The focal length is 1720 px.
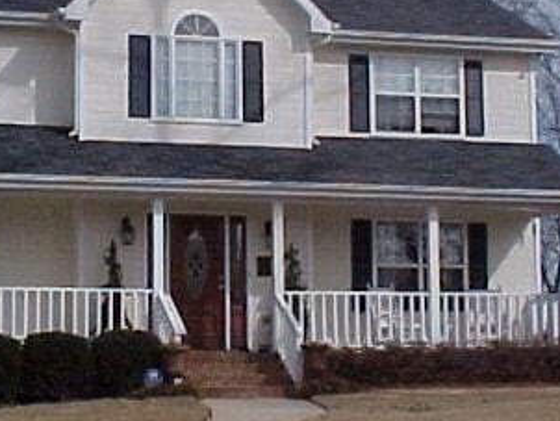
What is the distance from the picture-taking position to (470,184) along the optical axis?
28619mm

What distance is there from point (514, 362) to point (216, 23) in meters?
7.46

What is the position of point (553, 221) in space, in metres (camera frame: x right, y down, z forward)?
(7.87, 0.31, 50.39)

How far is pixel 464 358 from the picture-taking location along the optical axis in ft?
90.1

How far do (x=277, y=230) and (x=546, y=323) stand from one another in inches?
186

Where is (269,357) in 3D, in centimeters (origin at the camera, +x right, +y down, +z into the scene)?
(-17, 233, 2756)

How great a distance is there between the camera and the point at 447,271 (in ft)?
98.8

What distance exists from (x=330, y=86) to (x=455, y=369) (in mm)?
5904

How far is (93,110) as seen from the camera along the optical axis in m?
28.3

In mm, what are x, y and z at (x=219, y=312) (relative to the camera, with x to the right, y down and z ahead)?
(-994, 1682, 28456)

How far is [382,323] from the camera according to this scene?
28084mm

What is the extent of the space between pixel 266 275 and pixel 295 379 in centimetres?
272

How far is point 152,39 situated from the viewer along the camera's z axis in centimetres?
2863

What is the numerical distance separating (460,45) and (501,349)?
5949 millimetres

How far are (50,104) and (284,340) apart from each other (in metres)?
5.67

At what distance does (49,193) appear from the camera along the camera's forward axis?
26.7 meters

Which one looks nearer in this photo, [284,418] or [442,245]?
[284,418]

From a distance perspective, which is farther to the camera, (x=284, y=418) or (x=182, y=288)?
(x=182, y=288)

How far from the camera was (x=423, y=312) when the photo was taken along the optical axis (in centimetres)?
2833

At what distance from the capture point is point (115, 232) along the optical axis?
1109 inches
